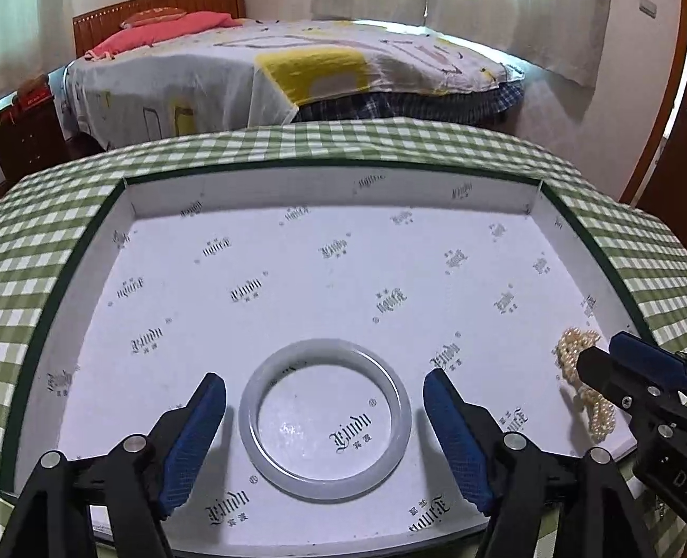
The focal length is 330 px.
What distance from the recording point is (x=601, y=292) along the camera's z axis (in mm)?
174

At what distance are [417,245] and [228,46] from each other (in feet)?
1.878

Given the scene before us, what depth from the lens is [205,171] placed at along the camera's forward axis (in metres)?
0.197

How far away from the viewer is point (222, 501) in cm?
9.7

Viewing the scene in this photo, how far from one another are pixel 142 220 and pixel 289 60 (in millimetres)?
338

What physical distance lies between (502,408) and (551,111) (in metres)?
1.682

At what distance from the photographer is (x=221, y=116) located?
1.451 ft

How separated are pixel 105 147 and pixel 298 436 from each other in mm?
1467

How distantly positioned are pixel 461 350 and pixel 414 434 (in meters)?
0.052

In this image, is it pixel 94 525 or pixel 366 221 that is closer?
pixel 94 525

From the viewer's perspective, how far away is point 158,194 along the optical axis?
0.199m

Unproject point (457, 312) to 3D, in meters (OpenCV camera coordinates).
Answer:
(0.063, 0.018, 0.171)

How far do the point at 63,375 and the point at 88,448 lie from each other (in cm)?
4.1

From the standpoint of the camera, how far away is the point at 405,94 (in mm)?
620

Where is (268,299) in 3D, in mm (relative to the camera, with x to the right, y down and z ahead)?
(-39, 10, 167)

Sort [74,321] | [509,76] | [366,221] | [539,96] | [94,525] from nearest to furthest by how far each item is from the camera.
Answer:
[94,525] < [74,321] < [366,221] < [509,76] < [539,96]

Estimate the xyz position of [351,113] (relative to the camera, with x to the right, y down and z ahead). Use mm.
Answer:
(18, -293, 524)

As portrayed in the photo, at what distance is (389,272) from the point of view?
18.7 centimetres

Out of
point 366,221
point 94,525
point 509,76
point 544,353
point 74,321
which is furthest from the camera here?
point 509,76

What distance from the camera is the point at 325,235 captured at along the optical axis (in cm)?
20.4

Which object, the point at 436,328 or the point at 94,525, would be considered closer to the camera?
the point at 94,525

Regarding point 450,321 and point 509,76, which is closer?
point 450,321

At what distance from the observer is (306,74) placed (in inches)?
16.31
